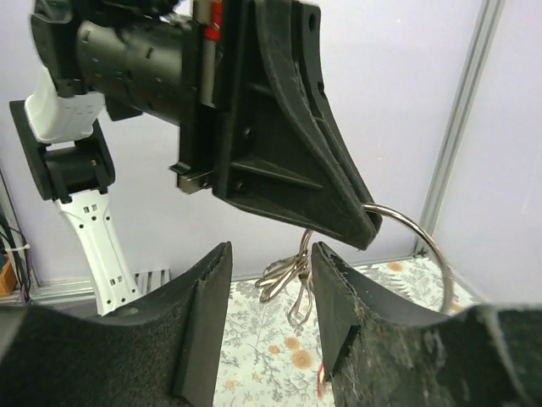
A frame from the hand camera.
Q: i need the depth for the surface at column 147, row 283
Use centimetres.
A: Roughly 77.2 cm from the viewpoint.
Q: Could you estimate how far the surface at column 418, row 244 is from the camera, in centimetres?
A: Maybe 99.2 cm.
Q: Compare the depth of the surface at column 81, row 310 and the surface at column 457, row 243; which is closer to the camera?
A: The surface at column 81, row 310, I think.
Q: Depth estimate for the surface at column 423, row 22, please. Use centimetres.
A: I'd say 71.2 cm.
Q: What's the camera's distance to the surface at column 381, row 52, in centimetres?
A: Somewhere near 71.9 cm.
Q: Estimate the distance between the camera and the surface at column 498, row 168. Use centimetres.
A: The surface at column 498, row 168 sits about 74.3 cm away.
